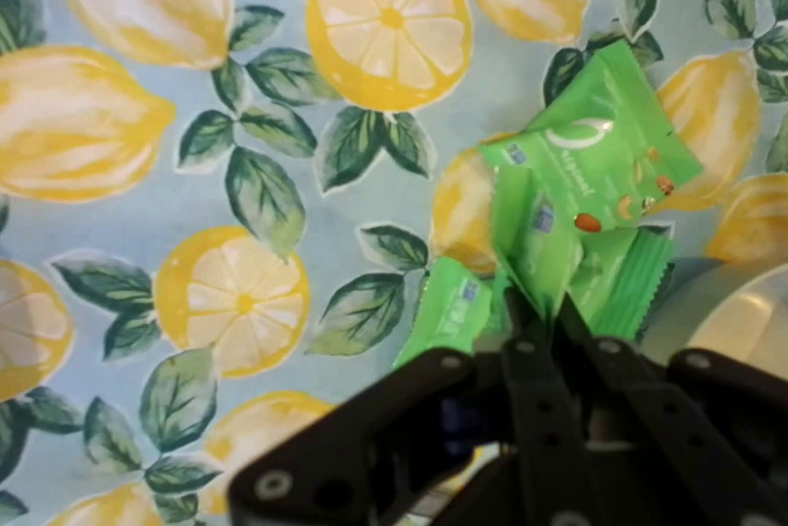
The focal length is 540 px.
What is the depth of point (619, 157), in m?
0.264
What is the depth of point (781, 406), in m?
0.104
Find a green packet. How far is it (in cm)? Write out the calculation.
Position in the image: (601, 145)
Edges: (554, 101), (644, 213)
Apparent size = sqrt((644 - 554)**2 + (213 - 101)**2) = 144 px
Real size ~ 7.3 cm
Distance = focal length * real size / apparent size = 540 * 7.3 / 144 = 27.4 cm
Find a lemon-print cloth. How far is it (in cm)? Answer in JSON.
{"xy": [231, 177], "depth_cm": 25.7}
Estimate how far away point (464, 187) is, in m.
0.275
